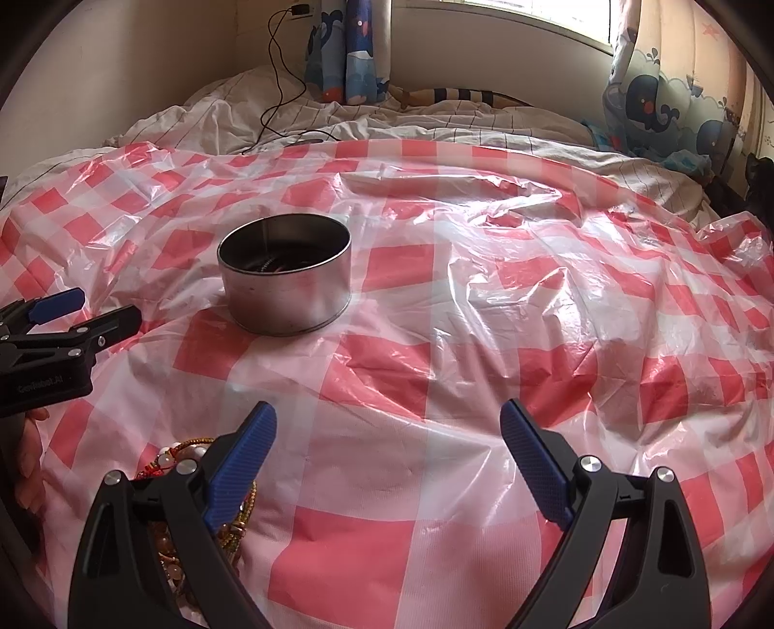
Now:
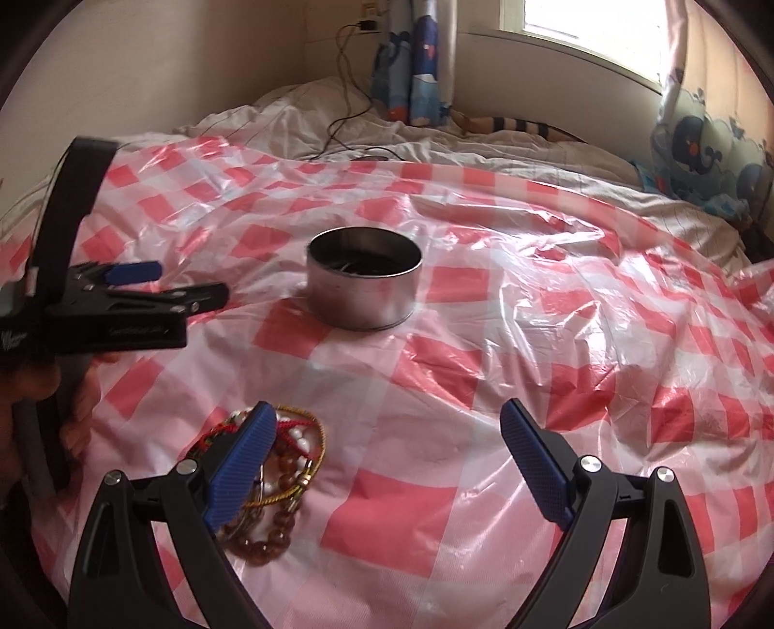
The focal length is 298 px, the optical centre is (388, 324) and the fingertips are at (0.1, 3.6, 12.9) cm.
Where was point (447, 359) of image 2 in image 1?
[389, 359]
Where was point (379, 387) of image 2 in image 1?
[307, 406]
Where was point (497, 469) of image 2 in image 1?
[462, 491]
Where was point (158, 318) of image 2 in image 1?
[58, 366]
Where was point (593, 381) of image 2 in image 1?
[571, 364]
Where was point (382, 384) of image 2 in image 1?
[310, 402]
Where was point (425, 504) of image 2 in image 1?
[379, 545]
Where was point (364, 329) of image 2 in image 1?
[290, 333]
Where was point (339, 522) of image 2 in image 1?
[282, 573]
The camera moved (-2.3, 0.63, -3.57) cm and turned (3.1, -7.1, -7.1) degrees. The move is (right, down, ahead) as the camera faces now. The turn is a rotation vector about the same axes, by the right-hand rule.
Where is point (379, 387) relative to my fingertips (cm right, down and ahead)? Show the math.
Same point in image 1: (307, 406)
Lens distortion: too large to triangulate
Depth ≈ 18.2 cm
Right of the camera = (x - centre x) × depth / focal length = (379 - 388) × 18.2 / 298 = -0.5 cm
Down from the camera = (y - centre y) × depth / focal length = (387 - 324) × 18.2 / 298 = 3.8 cm
From the fingertips = (right, down, depth) - fingertips = (-0.5, 3.8, 18.2) - (0.1, 3.6, 12.9) = (-0.6, 0.2, 5.3) cm
Between the fingers? no
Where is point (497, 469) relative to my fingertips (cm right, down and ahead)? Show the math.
Same point in image 1: (462, 491)
Lens distortion: large, but it has little effect on this depth
Without the rotation = (462, 491) rotated by (-3.1, 7.1, 7.1) degrees = (482, 530)
Parallax in y = 530 - 469 = 61 px
Pixels from centre = 530 - 324 = 206 px
Depth = (focal length × move down - pixels from centre × move ahead) / parallax = (298 × 0.63 - 206 × (-3.57)) / 61 = (187.74 - (-735.42)) / 61 = 923.16 / 61 = 15.1 cm
Right of the camera ≈ 6.3 cm
Down from the camera ≈ 8.4 cm
From the fingertips = (right, down, depth) - fingertips = (6.3, 8.4, 15.1) - (0.1, 3.6, 12.9) = (6.2, 4.8, 2.2) cm
Between the fingers? no
